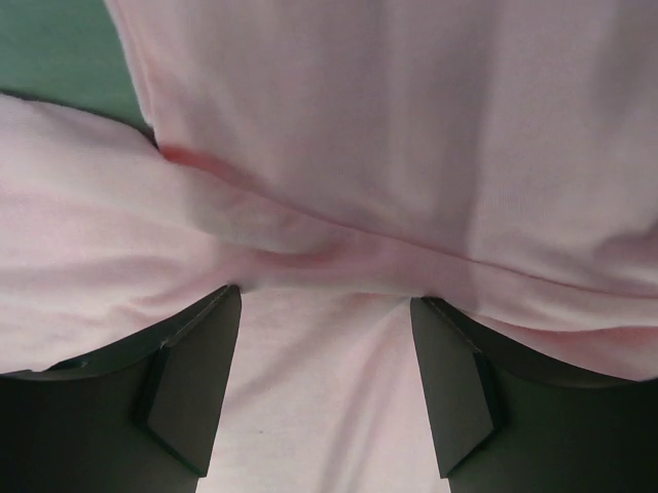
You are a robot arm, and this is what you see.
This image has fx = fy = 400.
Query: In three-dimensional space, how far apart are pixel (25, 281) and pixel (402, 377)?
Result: 163 millimeters
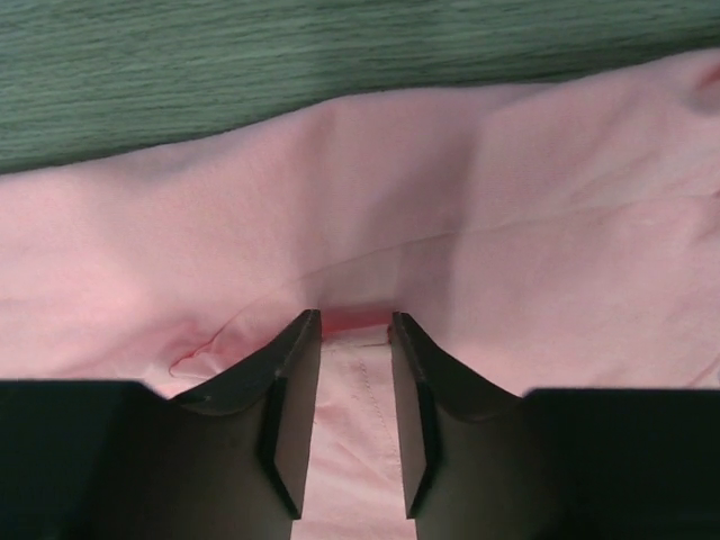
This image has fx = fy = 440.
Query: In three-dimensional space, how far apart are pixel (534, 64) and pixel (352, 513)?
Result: 203 millimeters
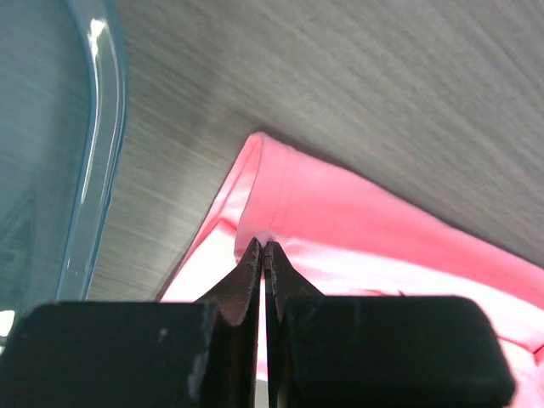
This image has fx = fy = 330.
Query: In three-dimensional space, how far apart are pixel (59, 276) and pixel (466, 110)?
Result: 290 millimeters
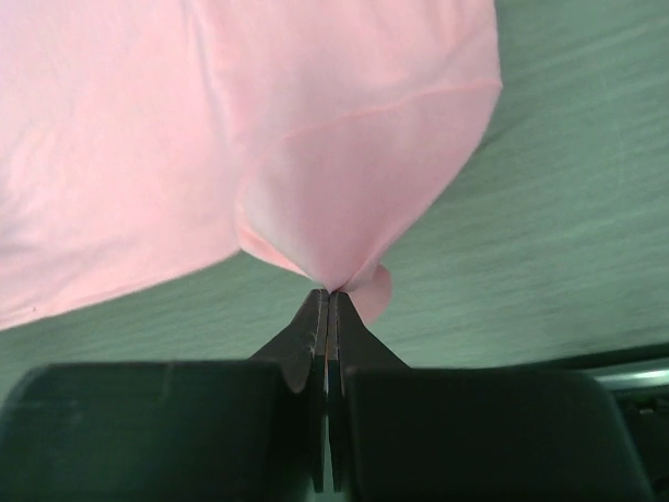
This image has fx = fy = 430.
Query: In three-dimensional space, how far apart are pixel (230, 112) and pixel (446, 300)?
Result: 195 millimeters
